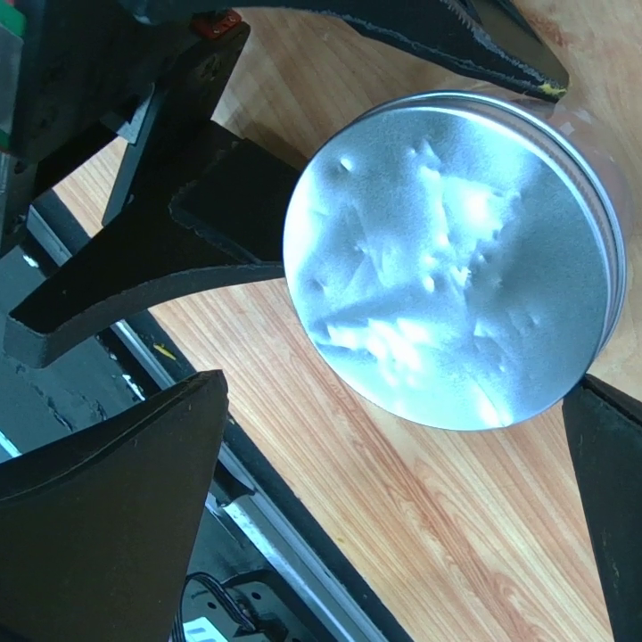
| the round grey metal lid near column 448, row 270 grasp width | 0.076 m |
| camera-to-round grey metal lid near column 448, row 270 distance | 0.129 m |
